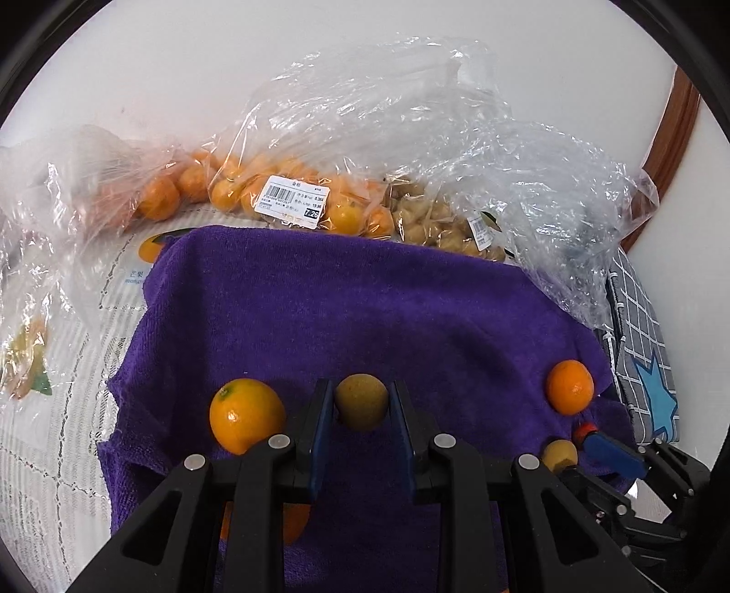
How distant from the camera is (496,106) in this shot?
22.7 centimetres

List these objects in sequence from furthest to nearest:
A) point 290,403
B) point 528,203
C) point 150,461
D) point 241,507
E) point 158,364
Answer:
point 528,203 → point 290,403 → point 158,364 → point 150,461 → point 241,507

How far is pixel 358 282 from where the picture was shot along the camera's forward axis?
185mm

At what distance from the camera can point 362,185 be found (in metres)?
0.233

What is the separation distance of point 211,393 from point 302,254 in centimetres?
9.7

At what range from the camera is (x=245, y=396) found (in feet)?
0.332

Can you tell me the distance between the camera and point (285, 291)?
6.62 inches

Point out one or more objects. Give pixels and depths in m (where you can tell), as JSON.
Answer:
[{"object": "purple towel", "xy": [365, 297], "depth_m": 0.188}, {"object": "yellow-brown fruit", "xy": [362, 402], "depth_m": 0.115}, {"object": "printed sheet", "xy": [46, 434]}]

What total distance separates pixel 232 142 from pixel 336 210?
12.4 cm

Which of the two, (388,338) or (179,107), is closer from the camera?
(388,338)

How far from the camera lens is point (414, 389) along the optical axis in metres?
0.157

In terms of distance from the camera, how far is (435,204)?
0.240 meters

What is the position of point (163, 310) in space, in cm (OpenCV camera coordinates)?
(-9.5, -0.3, 11.1)

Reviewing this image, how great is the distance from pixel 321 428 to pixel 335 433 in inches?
1.97

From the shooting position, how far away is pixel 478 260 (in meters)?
0.204

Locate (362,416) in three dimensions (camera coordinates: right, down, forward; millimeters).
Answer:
(1, 43, 115)

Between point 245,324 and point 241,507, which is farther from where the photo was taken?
point 245,324

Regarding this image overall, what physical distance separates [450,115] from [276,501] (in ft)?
1.036
